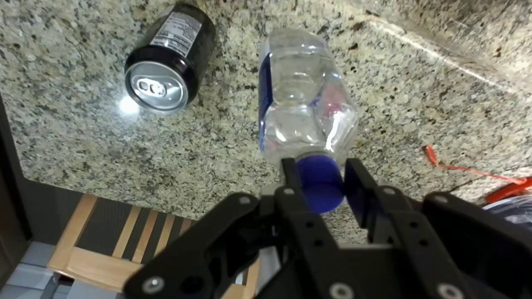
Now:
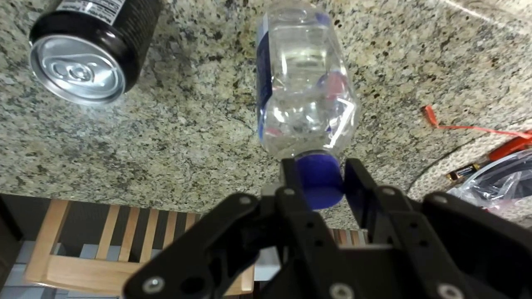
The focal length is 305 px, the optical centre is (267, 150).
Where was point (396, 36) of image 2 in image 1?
[402, 84]
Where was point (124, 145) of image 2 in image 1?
[160, 152]
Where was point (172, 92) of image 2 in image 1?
[209, 111]
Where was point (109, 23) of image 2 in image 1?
[184, 56]
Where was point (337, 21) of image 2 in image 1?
[353, 68]
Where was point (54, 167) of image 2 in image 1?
[97, 165]
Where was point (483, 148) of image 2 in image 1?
[481, 191]
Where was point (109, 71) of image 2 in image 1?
[177, 89]
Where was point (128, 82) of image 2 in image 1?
[189, 98]
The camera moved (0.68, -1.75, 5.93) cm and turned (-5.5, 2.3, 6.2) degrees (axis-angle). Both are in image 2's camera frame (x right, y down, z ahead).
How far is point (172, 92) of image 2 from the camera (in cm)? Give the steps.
Same point in image 1: (209, 111)
Lens distortion: small
With the camera's turn undone = (209, 111) rotated by (5.5, -2.3, -6.2) degrees = (190, 88)
Disparity in x = 190 − 172 = 18 px
Pixels from centre = 190 − 267 = -77 px
Depth = (focal length × move right − pixels from centre × move ahead) / disparity = (305 × 0.68 − (-77) × 5.93) / 18 = (207.4 − (-456.61)) / 18 = 664.01 / 18 = 36.9 cm
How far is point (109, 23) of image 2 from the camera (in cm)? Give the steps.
Same point in image 1: (184, 56)
Lens distortion: small
With the camera's turn undone = (184, 56) rotated by (5.5, -2.3, -6.2) degrees = (156, 32)
Disparity in x = 156 − 109 = 47 px
Pixels from centre = 156 − 267 = -111 px
Depth = (focal length × move right − pixels from centre × move ahead) / disparity = (305 × 0.68 − (-111) × 5.93) / 47 = (207.4 − (-658.23)) / 47 = 865.63 / 47 = 18.4 cm
